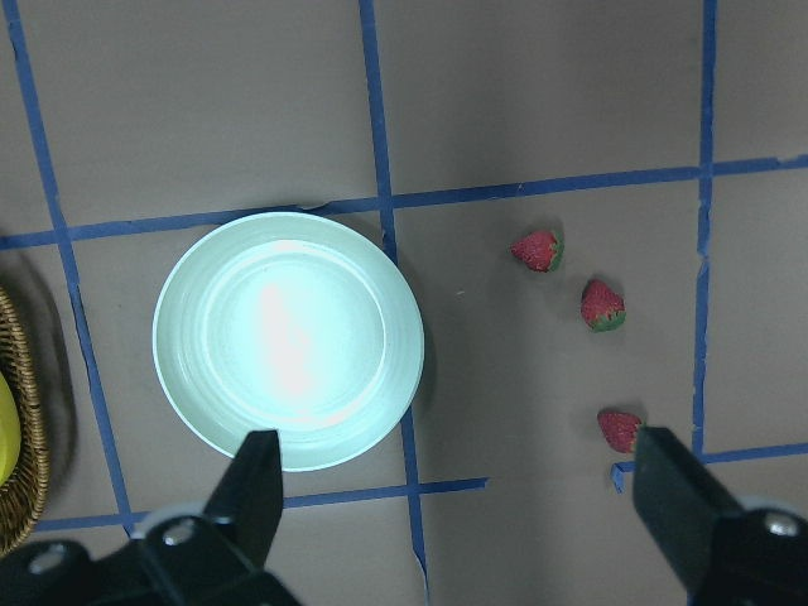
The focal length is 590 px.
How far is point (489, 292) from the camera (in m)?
0.456
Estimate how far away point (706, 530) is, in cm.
10.9
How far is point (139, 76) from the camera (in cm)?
41.0
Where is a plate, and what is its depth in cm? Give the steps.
Pixel: (287, 341)
Edge pixels: (157, 305), (421, 375)
Span in the image = sqrt((421 - 157)^2 + (375 - 305)^2) = 273 px
True span ≈ 19.9 cm
Distance from the camera = focal length * true span / span in the image = 590 * 19.9 / 273 = 43.0 cm
